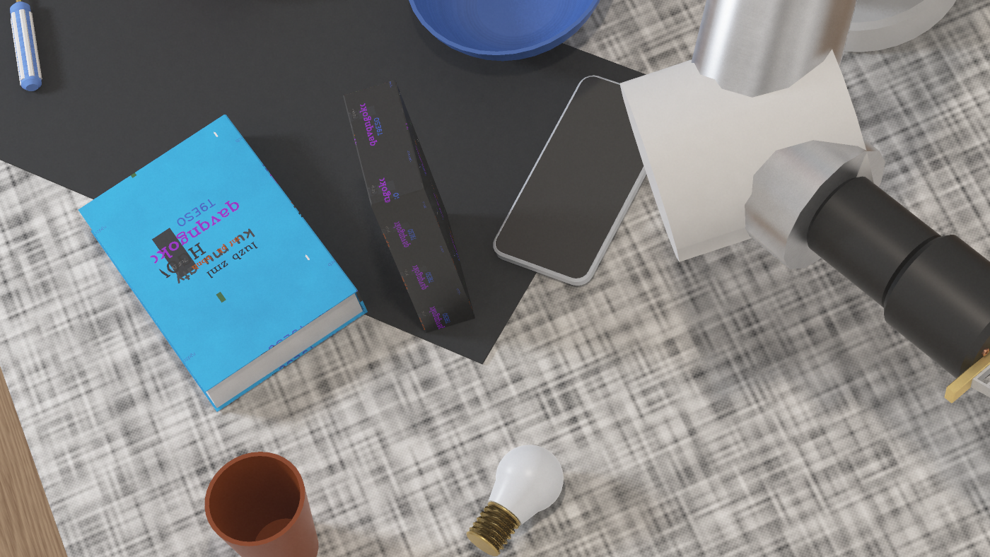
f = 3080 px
(1) The screwdriver located at 25,46 and the box located at 408,206: which one is nearer to the camera?
Solution: The box is closest.
(2) The point at 459,284 and the point at 822,248: which one is nearer to the camera?
Solution: The point at 822,248 is closest.
(3) The point at 686,42 and the point at 691,208: which one is nearer to the camera?
Solution: The point at 691,208 is closest.
(4) The point at 723,100 and the phone located at 575,188: which one is nearer to the camera?
Solution: The point at 723,100 is closest.
(5) In this picture, how far from the camera is the cup located at 261,507 (feet)?
Solution: Depth: 6.6 feet.
(6) distance from the screwdriver located at 25,46 to the box located at 408,206 (feet)?
Solution: Straight line: 1.4 feet.
